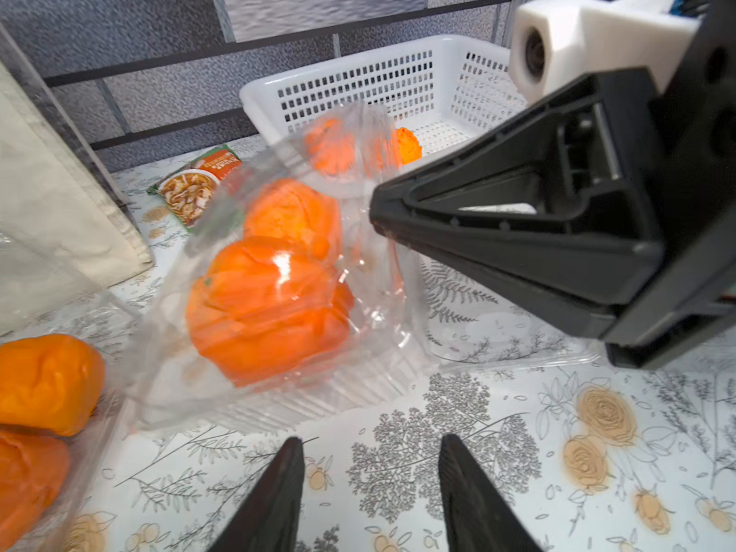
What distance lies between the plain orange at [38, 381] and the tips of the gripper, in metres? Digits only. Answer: 0.226
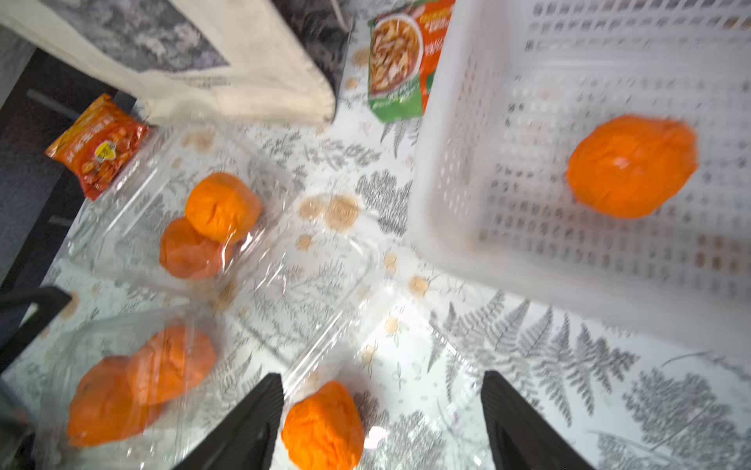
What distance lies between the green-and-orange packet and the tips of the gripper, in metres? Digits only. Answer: 0.352
